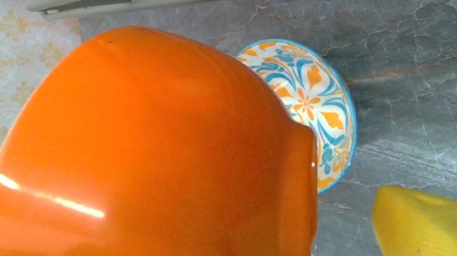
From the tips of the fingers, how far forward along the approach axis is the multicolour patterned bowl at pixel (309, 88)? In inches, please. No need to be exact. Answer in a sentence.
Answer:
The multicolour patterned bowl at pixel (309, 88) lies ahead of the gripper tips, along the gripper axis, by 7 in.
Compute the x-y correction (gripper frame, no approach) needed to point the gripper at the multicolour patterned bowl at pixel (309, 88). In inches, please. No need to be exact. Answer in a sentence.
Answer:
Aligning the claw with the multicolour patterned bowl at pixel (309, 88) in gripper coordinates takes 3 in right and 2 in down.
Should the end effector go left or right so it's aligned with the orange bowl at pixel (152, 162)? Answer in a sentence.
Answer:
From the hand's current position, the orange bowl at pixel (152, 162) is to the left.
